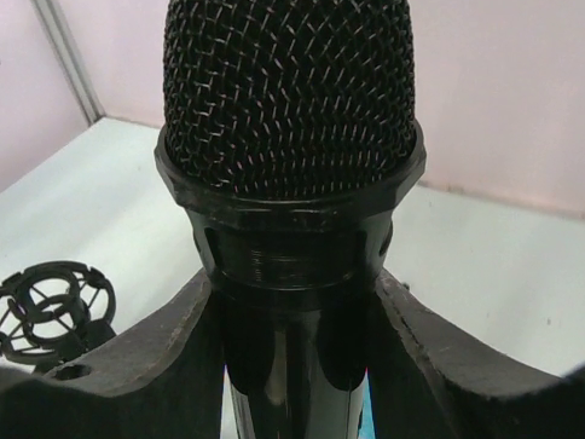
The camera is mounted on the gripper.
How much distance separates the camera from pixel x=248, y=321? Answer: That's 10.9 centimeters.
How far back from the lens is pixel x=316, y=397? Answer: Estimated at 11.9 centimeters.
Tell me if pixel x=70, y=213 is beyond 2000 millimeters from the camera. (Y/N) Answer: N
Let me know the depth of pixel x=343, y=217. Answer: Estimated at 8.9 centimeters.
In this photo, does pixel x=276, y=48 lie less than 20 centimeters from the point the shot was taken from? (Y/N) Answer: Y
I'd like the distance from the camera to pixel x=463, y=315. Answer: About 56.0 centimeters from the camera.
